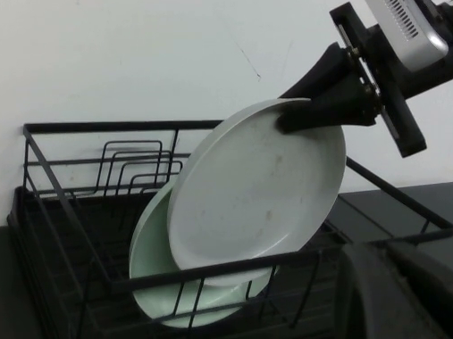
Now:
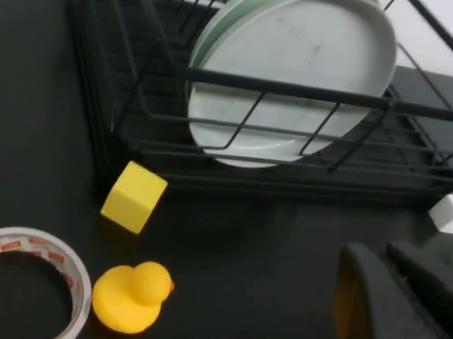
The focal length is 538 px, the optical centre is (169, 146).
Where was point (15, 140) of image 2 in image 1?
out of view
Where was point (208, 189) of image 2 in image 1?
out of view
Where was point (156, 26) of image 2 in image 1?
[89, 246]
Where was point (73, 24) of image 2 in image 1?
[18, 251]
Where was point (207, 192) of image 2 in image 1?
out of view
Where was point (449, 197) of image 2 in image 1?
hidden
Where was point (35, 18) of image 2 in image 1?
out of view
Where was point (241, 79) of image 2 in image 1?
[176, 275]
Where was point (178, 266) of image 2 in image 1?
out of view
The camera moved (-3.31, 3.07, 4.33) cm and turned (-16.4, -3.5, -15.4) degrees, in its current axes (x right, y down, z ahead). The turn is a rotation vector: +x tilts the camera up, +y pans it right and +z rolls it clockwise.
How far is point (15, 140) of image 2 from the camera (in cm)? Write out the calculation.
Match in image 1: out of view, so can't triangulate
Estimated depth ≈ 45.9 cm
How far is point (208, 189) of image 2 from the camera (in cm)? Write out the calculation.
Match in image 1: out of view, so can't triangulate
Estimated depth ≈ 50.2 cm
